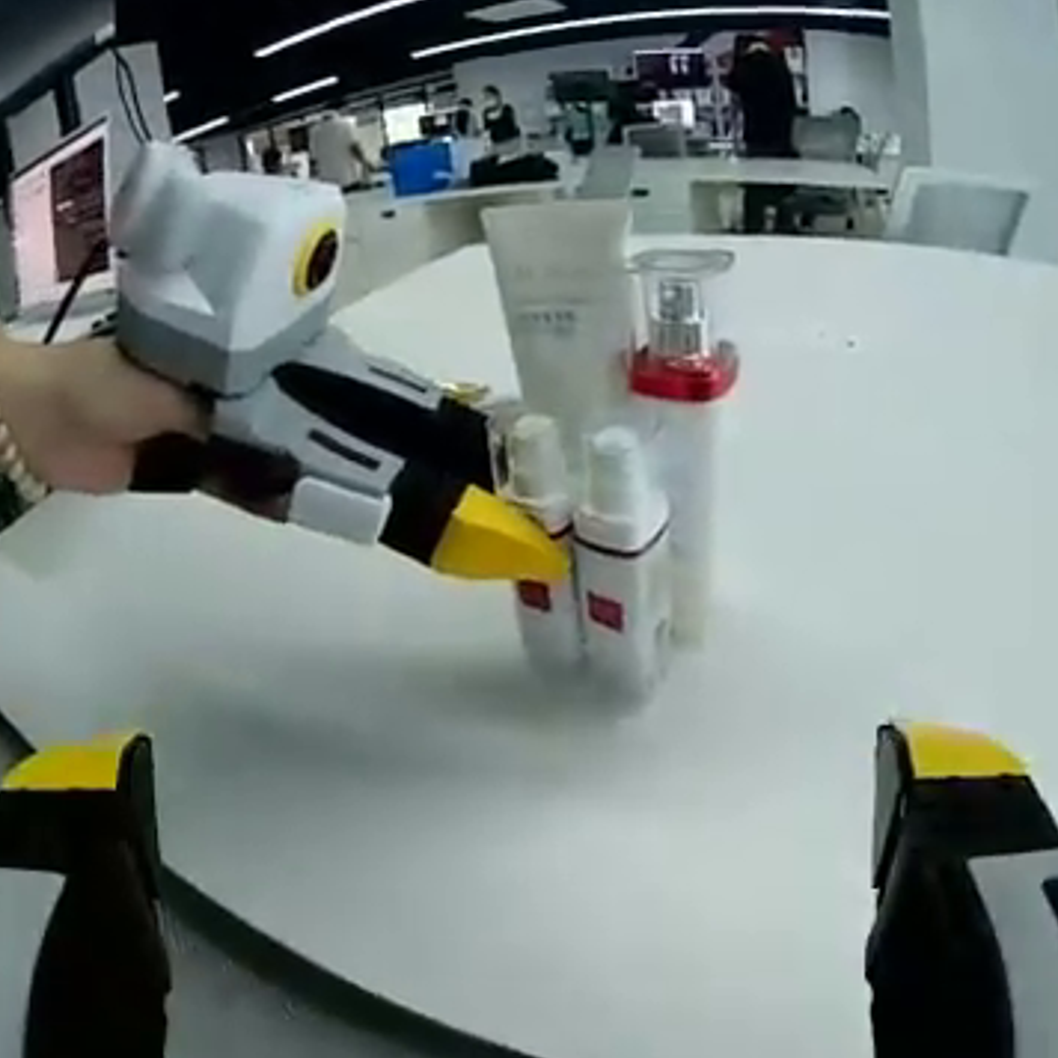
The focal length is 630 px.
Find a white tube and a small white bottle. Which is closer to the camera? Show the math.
White tube: pixel (557, 251), depth: about 23.2 cm
Small white bottle: pixel (622, 521), depth: about 20.5 cm
Depths: 20.5 < 23.2
Closer: small white bottle
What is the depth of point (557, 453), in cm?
21.9
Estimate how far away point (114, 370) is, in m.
0.195
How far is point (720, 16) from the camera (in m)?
4.551
